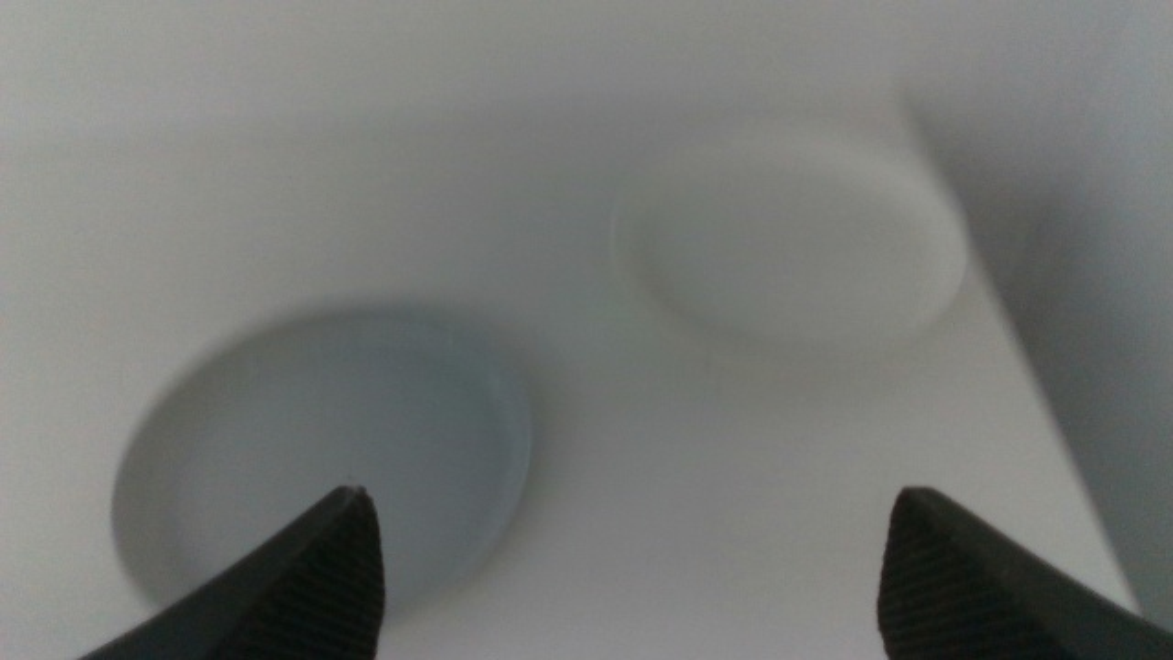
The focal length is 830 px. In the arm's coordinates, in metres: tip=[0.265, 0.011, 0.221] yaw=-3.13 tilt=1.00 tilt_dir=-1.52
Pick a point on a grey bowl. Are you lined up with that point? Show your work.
Grey bowl: at (321, 461)
Spot straight below the gripper: below the picture
Error right in the picture ≈ -0.146 m
Error up in the picture ≈ 0.140 m
Picture right, in the arm's axes = (cos(yaw), sin(yaw)) = (cos(-3.13), sin(-3.13)) = (-1.000, -0.012)
Picture up, in the arm's axes = (-sin(yaw), cos(yaw)) = (0.012, -1.000)
Move = error right × picture right + error up × picture up = -0.146 × (-1.000, -0.012) + 0.140 × (0.012, -1.000) = (0.148, -0.138) m
New position = tip + move = (0.265, 0.011) + (0.148, -0.138) = (0.413, -0.127) m
Length of the move = √(0.148² + (-0.138)²) = 0.202 m
Lined up (within 0.02 m)? 0.202 ≥ 0.02, so no
